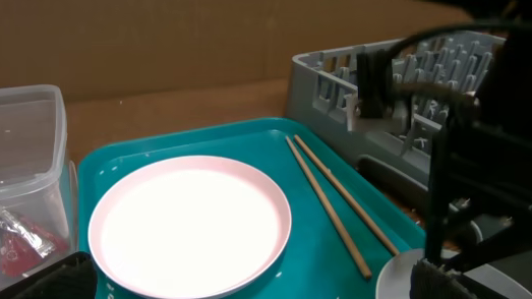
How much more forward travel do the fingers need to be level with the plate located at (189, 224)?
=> Approx. 19.0 cm.
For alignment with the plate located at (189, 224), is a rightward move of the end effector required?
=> No.
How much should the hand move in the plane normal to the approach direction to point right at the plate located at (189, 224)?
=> Left by 6.4 cm and down by 13.3 cm.
